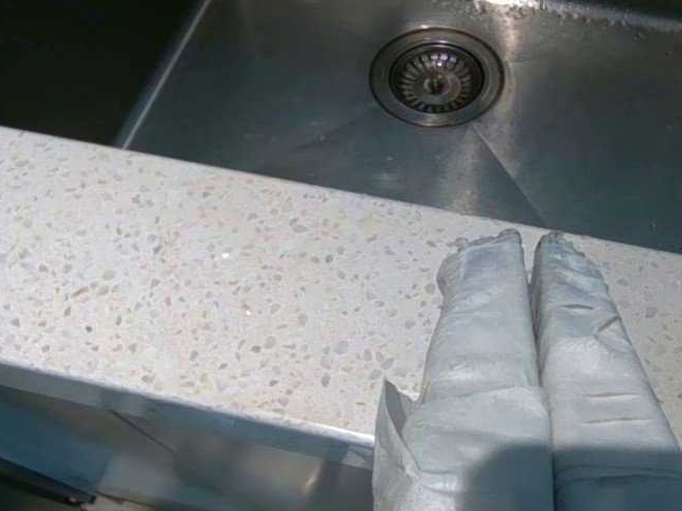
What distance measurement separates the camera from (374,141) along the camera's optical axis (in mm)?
566

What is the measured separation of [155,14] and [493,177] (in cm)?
31.9

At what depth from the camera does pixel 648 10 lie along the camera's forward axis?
581 millimetres

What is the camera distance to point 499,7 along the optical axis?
62.1cm

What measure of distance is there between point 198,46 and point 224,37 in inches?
0.97

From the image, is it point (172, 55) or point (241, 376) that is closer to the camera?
point (241, 376)

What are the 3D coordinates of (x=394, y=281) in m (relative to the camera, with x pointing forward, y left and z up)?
(0.258, -0.021, -0.010)

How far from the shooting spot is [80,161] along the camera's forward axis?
312mm

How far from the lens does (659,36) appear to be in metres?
0.576

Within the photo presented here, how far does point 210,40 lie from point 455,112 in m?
0.237

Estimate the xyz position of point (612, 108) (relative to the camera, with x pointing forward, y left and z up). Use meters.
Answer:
(0.544, -0.227, 0.125)

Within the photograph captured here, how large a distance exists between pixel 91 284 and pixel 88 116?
0.316 meters

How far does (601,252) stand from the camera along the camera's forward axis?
0.826 ft

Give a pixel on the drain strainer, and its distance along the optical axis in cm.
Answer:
(437, 77), 59.0 cm

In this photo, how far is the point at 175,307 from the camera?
269 millimetres

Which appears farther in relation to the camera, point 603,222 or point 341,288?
point 603,222

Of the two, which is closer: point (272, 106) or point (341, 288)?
point (341, 288)

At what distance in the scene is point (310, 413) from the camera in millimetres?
238

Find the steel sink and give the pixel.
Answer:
(289, 94)
